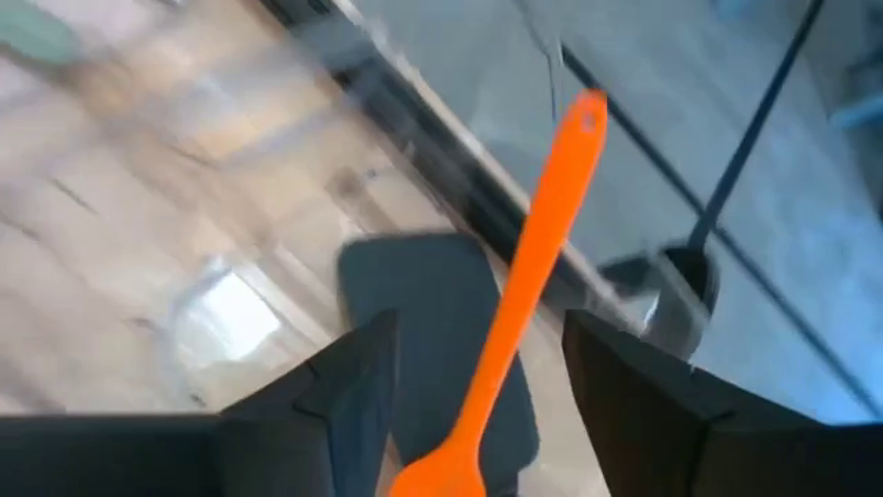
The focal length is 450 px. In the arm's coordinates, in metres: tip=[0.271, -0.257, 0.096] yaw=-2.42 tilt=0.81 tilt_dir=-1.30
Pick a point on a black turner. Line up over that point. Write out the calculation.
Black turner: pixel (429, 311)
Going straight down, the gripper lands at: (364, 366)
Offset right in the picture ≈ 0.029 m
Offset up in the picture ≈ 0.027 m
Picture right, in the arm's axes = (cos(yaw), sin(yaw)) = (cos(-2.42), sin(-2.42)) = (-0.751, -0.661)
Picture up, in the arm's axes = (-sin(yaw), cos(yaw)) = (0.661, -0.751)
Move = offset right × picture right + offset up × picture up = 0.029 × (-0.751, -0.661) + 0.027 × (0.661, -0.751) = (-0.004, -0.039) m
Target = tip + move = (0.271, -0.257) + (-0.004, -0.039) = (0.267, -0.296) m
Distance to move = √((-0.004)² + (-0.039)²) = 0.039 m
Lined up before the move (within 0.02 m)? 0.039 ≥ 0.02, so no
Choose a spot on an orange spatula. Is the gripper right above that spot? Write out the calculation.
Orange spatula: pixel (531, 262)
Going straight down, the gripper lands at: (364, 366)
Offset right in the picture ≈ 0.041 m
Offset up in the picture ≈ 0.033 m
Picture right, in the arm's axes = (cos(yaw), sin(yaw)) = (cos(-2.42), sin(-2.42)) = (-0.751, -0.661)
Picture up, in the arm's axes = (-sin(yaw), cos(yaw)) = (0.661, -0.751)
Move = offset right × picture right + offset up × picture up = 0.041 × (-0.751, -0.661) + 0.033 × (0.661, -0.751) = (-0.009, -0.052) m
Target = tip + move = (0.271, -0.257) + (-0.009, -0.052) = (0.262, -0.309) m
Distance to move = √((-0.009)² + (-0.052)²) = 0.053 m
Lined up (within 0.02 m)? 0.053 ≥ 0.02, so no
